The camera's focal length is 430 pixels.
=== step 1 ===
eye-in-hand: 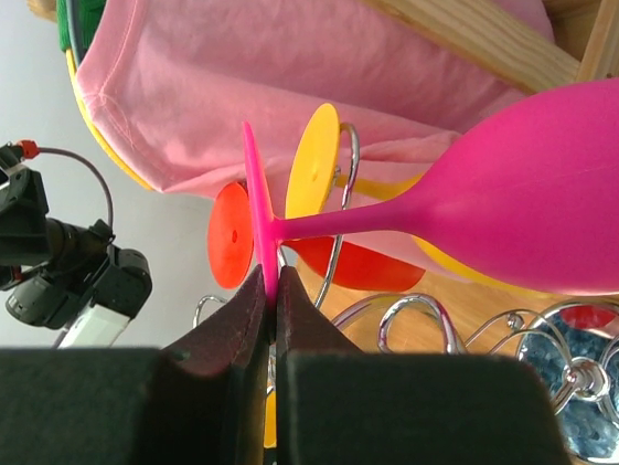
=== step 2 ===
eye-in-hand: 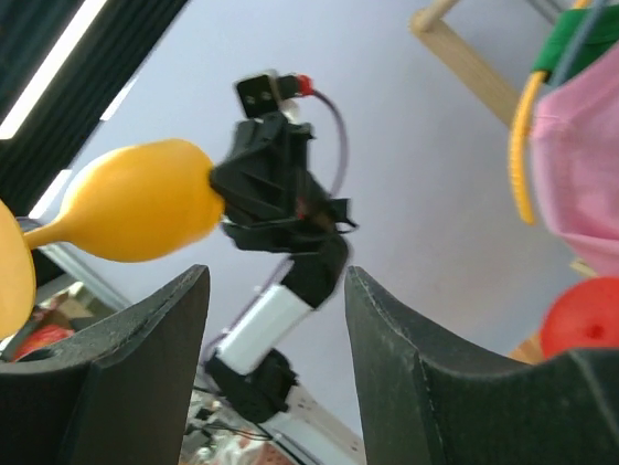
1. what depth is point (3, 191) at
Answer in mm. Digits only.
2977
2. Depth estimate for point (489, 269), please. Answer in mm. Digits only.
905
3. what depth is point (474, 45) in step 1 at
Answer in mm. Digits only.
360
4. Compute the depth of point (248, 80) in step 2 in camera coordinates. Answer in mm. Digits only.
412
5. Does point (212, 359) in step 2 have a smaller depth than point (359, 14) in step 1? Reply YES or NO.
NO.
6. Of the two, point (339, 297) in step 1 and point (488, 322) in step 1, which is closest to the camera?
point (488, 322) in step 1
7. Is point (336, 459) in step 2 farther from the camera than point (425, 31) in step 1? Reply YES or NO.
YES.
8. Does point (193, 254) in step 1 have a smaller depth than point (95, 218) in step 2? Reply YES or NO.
NO.
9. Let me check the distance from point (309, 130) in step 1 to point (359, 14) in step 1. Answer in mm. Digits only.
145
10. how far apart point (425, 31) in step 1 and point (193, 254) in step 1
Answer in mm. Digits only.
708
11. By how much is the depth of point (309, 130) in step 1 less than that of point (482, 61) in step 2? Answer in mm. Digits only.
476
